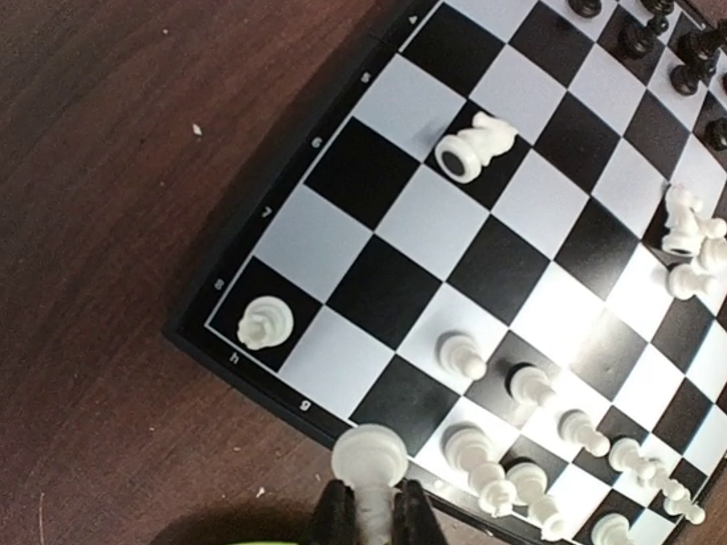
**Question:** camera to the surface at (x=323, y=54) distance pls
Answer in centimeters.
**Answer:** 17.3

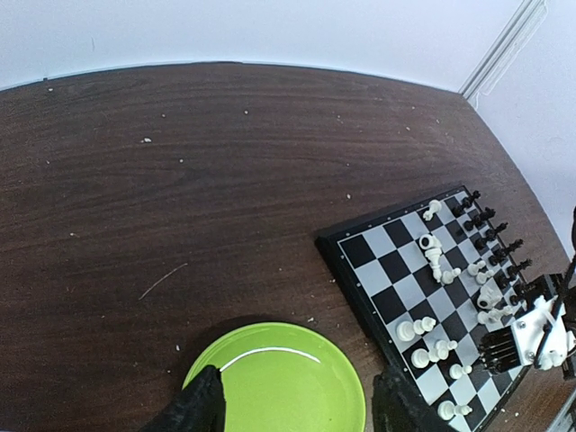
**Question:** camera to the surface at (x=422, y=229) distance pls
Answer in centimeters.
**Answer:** 34.8

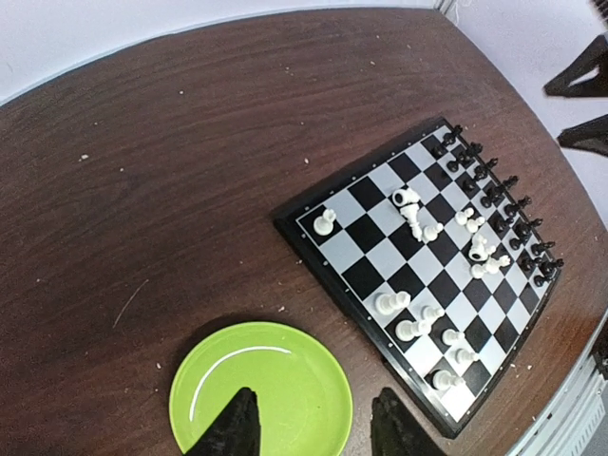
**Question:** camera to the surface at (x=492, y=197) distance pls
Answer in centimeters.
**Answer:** 35.9

